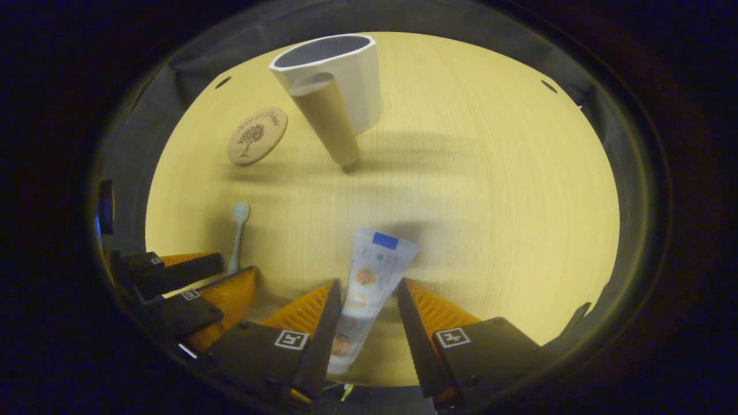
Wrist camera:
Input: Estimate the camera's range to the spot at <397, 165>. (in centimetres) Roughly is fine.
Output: 15 cm
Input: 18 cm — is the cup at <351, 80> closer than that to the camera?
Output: Yes
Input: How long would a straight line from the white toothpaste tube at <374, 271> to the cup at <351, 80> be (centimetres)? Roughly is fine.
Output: 15 cm
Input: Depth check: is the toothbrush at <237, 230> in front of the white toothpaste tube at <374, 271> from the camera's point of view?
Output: No
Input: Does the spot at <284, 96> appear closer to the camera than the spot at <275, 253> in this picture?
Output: No
